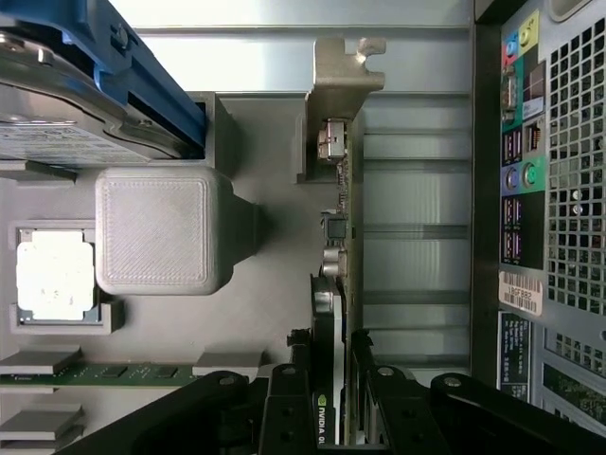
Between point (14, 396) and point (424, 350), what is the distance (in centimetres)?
25.4

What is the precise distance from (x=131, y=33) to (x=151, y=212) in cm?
5.8

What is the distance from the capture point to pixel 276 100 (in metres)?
0.222

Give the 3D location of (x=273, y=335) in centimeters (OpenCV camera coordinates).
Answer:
(-1.8, 6.3, 22.7)

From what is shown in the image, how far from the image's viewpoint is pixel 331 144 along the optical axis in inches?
5.65

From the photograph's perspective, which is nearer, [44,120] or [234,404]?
[234,404]

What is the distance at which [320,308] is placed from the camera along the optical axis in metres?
0.145

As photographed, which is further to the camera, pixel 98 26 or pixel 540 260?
pixel 540 260

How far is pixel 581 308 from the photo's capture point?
14.7 cm

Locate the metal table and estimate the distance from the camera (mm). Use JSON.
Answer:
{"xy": [238, 57], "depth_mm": 225}

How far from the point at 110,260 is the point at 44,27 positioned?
1.91 inches

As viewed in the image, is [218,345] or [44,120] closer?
[44,120]

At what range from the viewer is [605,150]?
0.137 m

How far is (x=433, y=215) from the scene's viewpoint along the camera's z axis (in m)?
0.228

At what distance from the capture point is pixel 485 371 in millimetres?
210

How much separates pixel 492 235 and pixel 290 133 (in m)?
0.130

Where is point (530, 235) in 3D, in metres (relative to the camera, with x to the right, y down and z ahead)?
(0.112, 0.002, 0.181)

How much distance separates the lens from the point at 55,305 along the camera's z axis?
0.689 ft
